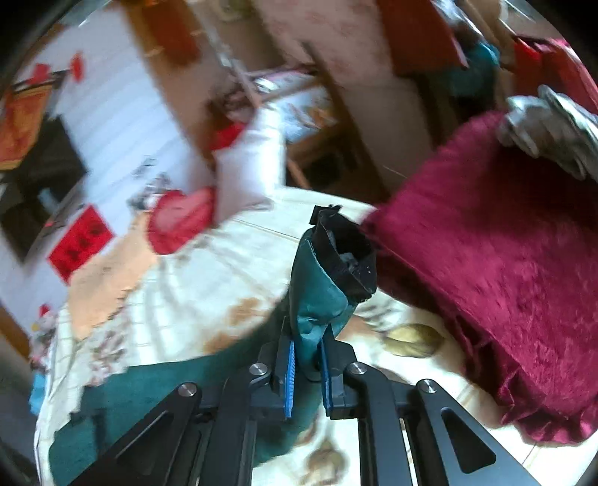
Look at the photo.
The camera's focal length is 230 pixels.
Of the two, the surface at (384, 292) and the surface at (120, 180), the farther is the surface at (120, 180).
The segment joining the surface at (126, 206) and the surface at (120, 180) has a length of 14.6 cm.
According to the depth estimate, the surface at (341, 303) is 9.5 cm from the camera.
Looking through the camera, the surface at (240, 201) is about 65.3 cm away.
